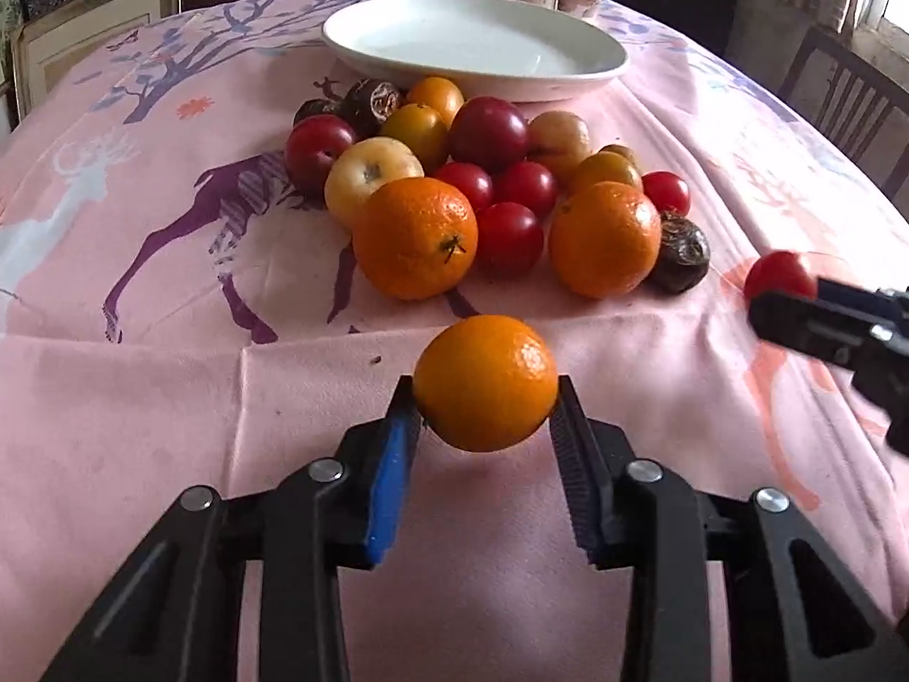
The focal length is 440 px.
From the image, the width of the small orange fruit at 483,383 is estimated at 3.6 centimeters.
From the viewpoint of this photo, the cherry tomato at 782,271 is 12.6 centimeters away.
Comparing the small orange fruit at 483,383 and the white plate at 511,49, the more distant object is the white plate.
